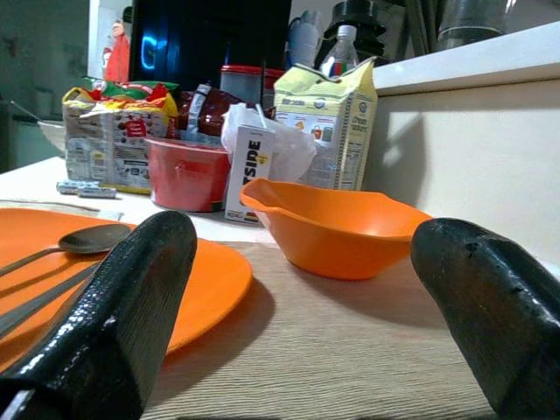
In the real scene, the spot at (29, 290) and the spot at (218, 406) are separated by 13.4 cm, point to point.
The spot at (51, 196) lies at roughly 42.4 cm from the camera.
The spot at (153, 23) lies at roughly 61.8 cm from the camera.
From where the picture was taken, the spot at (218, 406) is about 14.0 cm away.
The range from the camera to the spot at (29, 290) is 19.7 cm.
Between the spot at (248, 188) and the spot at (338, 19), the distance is 91.9 cm.
